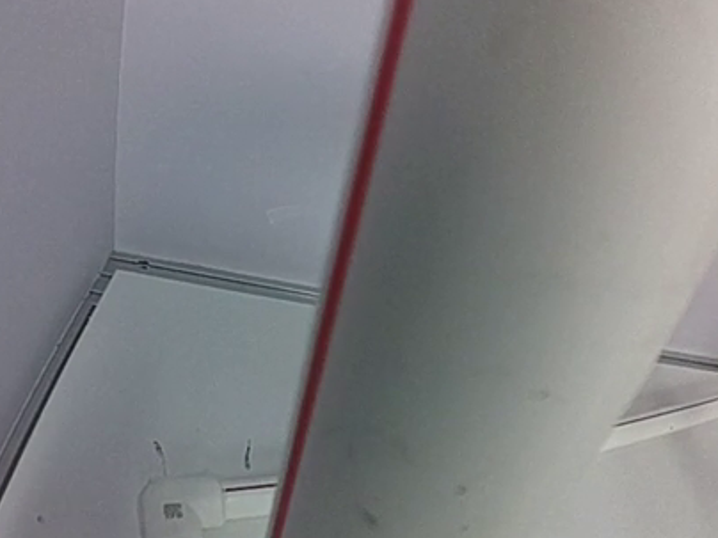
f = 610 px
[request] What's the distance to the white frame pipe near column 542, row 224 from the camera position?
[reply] 3.9 cm.
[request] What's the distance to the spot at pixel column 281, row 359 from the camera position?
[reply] 49.4 cm.
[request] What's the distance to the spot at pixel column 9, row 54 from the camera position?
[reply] 28.5 cm.
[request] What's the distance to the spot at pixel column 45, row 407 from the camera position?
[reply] 38.7 cm.
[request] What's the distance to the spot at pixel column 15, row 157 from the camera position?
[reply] 32.2 cm.
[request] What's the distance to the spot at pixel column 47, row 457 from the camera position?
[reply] 35.4 cm.
